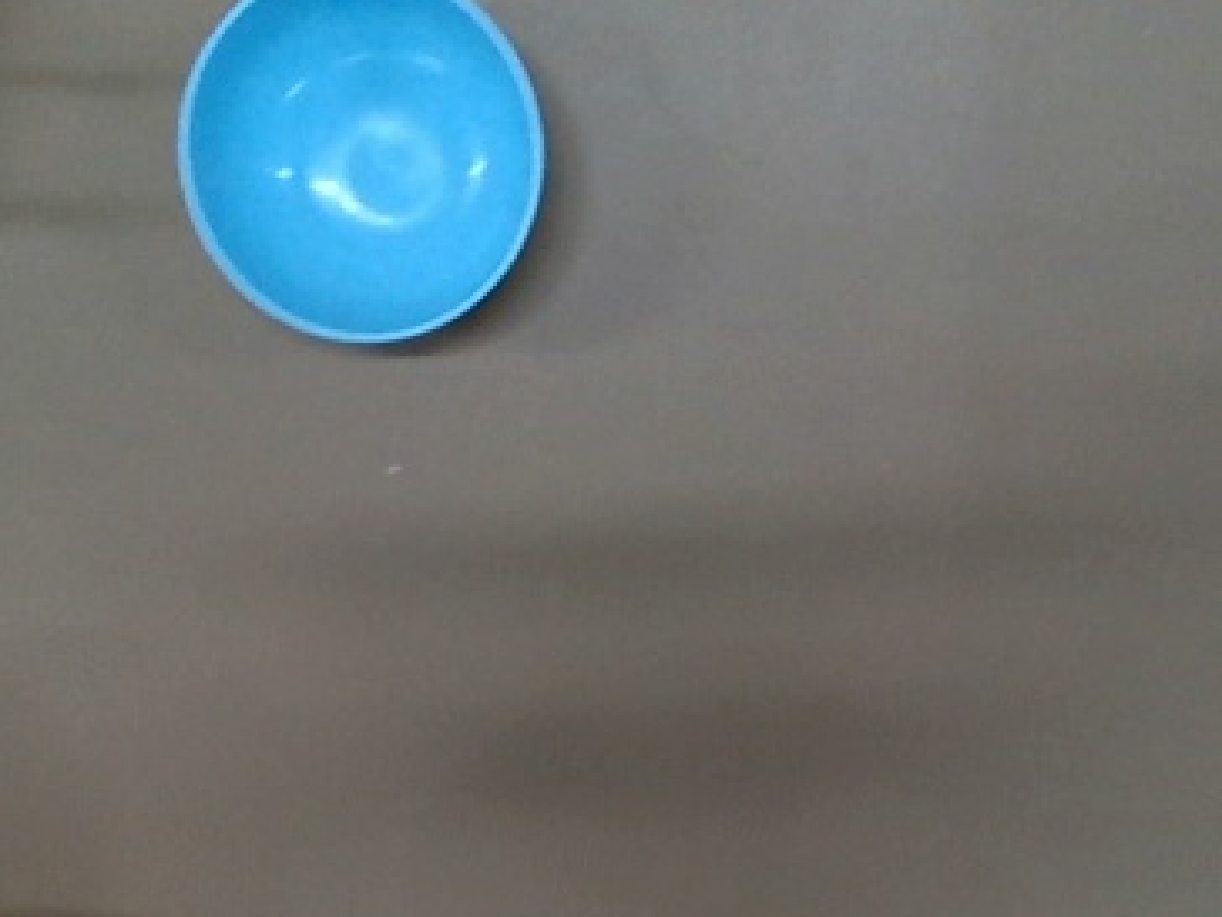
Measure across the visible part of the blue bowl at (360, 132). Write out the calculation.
Actual size ≈ 13.2 cm
Opposite edges: (179, 151), (542, 151)
Size in the image = 542 - 179 = 363 px
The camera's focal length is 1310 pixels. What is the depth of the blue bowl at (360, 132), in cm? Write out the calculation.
Depth = focal length · actual size / size in the image = 1310 · 13.2 / 363 = 47.6 cm
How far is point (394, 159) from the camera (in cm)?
50.8
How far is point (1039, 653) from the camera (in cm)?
54.8
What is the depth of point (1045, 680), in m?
0.55
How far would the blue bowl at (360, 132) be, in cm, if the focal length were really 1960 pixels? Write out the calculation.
Depth = focal length · actual size / size in the image = 1960 · 13.2 / 363 = 71.3 cm
